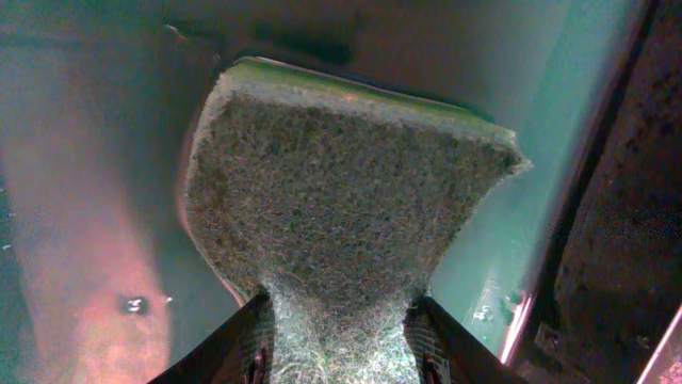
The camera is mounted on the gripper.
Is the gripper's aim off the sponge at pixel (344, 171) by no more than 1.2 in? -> no
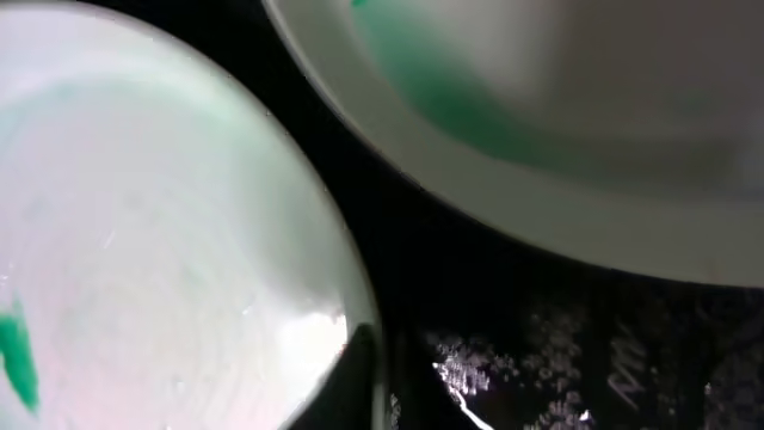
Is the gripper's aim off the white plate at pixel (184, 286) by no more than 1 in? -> no
